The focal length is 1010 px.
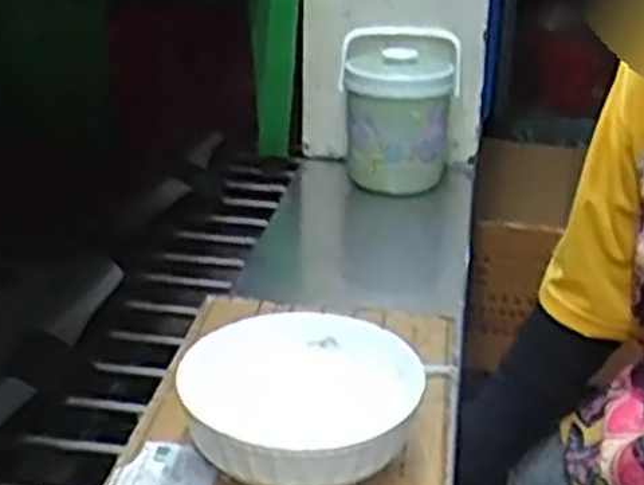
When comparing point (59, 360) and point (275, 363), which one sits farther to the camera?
point (59, 360)

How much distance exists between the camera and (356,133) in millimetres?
1319

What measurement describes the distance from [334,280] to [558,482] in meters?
0.632

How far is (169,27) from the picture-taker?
4.506ft

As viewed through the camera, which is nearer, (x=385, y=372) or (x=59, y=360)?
(x=385, y=372)

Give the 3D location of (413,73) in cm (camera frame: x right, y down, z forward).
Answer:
(11.6, -21.3, 127.4)

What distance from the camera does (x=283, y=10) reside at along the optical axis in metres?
1.385

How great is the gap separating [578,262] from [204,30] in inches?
28.14

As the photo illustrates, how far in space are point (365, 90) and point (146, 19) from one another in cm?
32.4

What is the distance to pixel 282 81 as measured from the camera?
1.438 meters

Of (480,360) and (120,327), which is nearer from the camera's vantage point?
(120,327)

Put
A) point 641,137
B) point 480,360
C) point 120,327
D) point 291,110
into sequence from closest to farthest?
point 641,137 < point 120,327 < point 291,110 < point 480,360

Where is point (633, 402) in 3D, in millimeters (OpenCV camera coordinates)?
(250, 128, 804)

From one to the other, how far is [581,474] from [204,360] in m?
0.327

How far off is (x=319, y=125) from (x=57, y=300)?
585mm

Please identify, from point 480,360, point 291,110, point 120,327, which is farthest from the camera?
point 480,360

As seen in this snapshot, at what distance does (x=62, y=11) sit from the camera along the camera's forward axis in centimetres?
127.1

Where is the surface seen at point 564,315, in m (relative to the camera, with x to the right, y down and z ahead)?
(0.211, 0.063, 0.873)

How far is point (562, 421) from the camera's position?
911mm

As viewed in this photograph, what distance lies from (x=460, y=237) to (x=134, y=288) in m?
0.465

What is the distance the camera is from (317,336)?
0.820 m

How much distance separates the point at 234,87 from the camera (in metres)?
1.439

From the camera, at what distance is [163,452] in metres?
0.774
